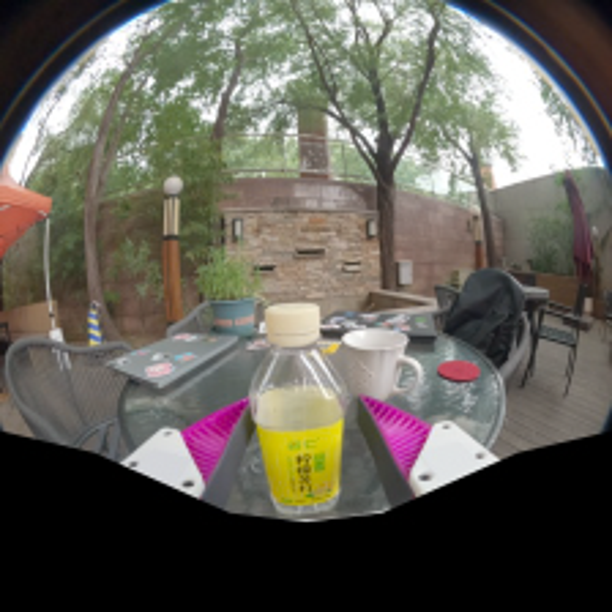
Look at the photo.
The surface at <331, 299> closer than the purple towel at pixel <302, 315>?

I don't see a purple towel.

What's nearer the camera in this picture, the surface at <154, 277> or the surface at <233, 397>? Tell me briefly.

Looks like the surface at <233, 397>.

